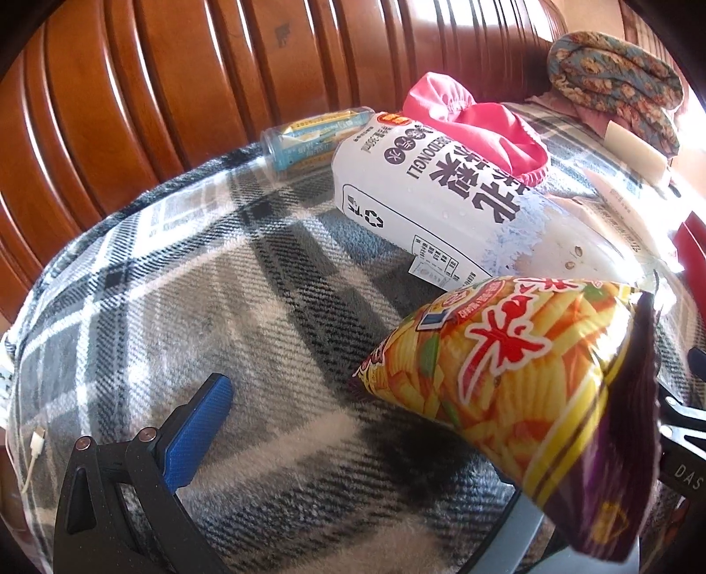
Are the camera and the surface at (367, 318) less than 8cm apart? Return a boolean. False
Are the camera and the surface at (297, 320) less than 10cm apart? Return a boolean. False
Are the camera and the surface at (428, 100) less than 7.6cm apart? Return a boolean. False
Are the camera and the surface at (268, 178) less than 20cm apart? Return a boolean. False
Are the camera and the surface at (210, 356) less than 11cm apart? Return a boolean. False
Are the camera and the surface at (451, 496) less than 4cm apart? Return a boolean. False
